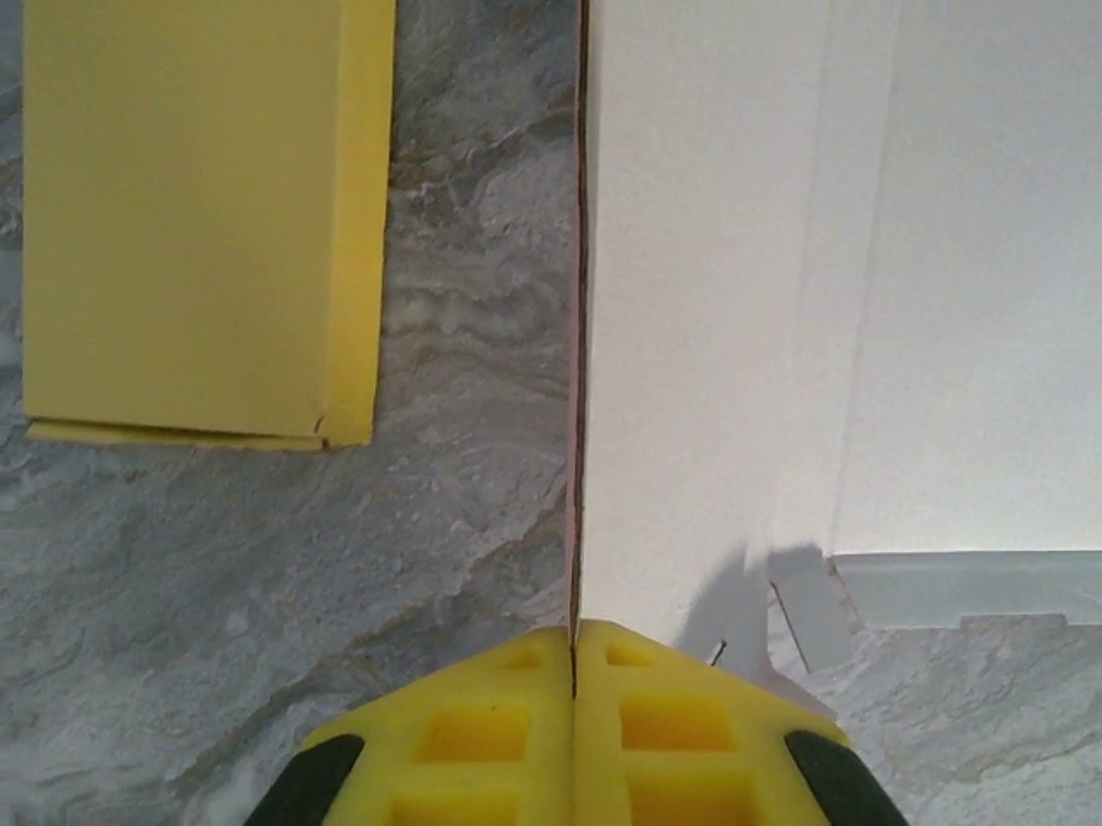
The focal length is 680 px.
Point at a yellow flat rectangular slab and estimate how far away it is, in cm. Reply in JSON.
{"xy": [190, 209], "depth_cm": 25.6}
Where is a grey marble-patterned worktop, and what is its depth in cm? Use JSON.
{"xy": [345, 603], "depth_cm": 29.5}
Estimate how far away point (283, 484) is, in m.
0.296
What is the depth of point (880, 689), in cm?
26.4
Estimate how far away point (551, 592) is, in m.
0.281
